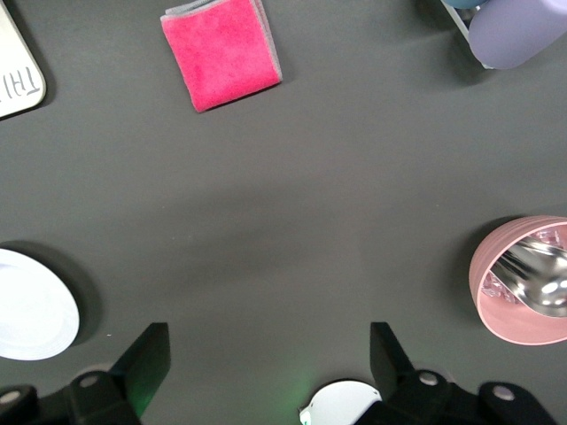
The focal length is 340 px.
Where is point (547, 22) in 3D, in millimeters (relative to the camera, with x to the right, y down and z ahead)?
(226, -165, 295)

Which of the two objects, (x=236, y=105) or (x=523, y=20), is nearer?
(x=523, y=20)

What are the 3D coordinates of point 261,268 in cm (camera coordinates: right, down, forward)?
(-4.0, 8.9, 55.3)

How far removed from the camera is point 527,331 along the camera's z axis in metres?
0.507

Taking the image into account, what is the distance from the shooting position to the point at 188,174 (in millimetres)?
496

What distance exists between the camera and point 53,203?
0.517 meters

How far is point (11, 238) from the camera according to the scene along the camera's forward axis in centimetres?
54.2

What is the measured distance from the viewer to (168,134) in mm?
475

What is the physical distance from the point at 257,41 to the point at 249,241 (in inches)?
11.06

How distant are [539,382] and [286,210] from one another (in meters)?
0.566

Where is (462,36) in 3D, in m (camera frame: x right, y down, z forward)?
(0.220, -0.221, 0.424)

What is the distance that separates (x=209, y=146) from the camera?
480mm

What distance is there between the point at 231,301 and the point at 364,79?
40.0 cm

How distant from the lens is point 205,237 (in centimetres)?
53.4

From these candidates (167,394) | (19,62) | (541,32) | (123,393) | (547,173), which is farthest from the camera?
(167,394)

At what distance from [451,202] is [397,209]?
0.079 meters

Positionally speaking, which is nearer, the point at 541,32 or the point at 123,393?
the point at 123,393

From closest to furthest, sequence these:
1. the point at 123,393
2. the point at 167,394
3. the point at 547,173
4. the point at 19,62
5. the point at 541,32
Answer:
1. the point at 123,393
2. the point at 541,32
3. the point at 19,62
4. the point at 547,173
5. the point at 167,394

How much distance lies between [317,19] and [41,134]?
409mm

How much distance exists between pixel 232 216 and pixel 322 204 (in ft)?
0.449

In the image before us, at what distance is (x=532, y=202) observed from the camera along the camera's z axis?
502 millimetres

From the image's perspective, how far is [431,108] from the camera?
45.6 cm

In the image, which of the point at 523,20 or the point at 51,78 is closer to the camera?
the point at 523,20
